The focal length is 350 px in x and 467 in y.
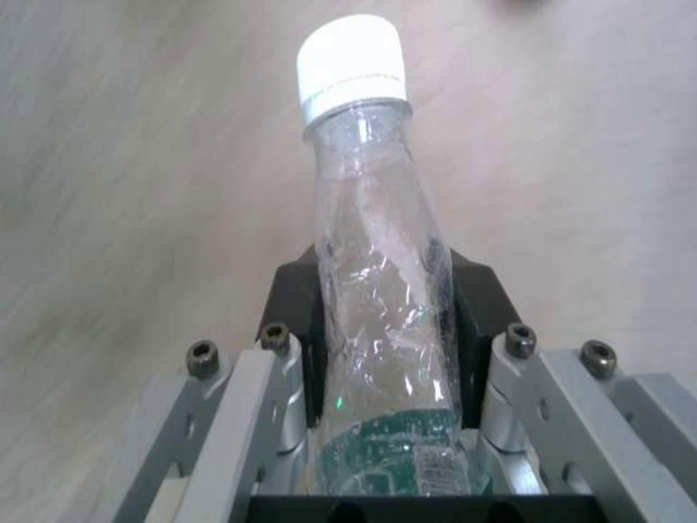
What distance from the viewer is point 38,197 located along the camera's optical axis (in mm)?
201

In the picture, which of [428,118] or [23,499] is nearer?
[23,499]

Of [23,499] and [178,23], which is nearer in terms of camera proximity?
[23,499]

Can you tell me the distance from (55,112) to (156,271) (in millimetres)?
89

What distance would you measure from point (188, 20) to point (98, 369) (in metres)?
0.177

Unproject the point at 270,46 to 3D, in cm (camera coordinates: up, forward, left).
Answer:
(11.7, 25.7, 5.8)

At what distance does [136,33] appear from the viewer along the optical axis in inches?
8.98

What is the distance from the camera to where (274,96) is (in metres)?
0.254

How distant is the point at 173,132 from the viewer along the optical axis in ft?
0.751

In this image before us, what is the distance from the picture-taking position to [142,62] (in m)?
0.227

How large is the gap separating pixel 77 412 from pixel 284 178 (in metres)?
0.160

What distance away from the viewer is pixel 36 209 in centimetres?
20.1

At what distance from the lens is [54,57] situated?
211mm

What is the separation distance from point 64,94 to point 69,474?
16.4 centimetres

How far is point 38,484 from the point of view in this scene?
190mm

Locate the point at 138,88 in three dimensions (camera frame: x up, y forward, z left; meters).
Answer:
(0.082, 0.225, 0.135)

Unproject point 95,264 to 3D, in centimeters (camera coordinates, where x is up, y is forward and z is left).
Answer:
(-0.1, 20.8, 15.0)

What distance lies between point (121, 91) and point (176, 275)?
0.093 meters

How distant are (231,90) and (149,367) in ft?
0.474

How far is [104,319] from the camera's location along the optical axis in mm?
207
